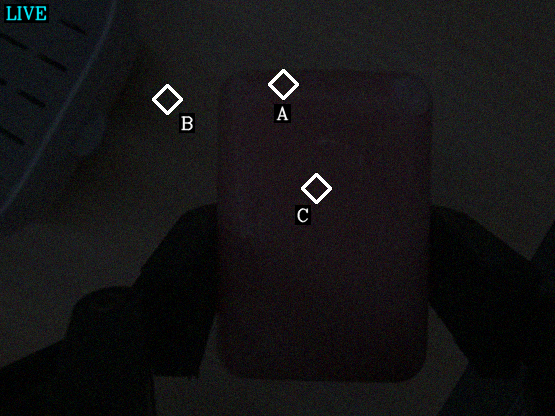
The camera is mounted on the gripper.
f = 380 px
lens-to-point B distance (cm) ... 18.7
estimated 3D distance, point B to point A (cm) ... 11.8
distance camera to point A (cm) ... 8.6
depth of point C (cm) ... 8.6
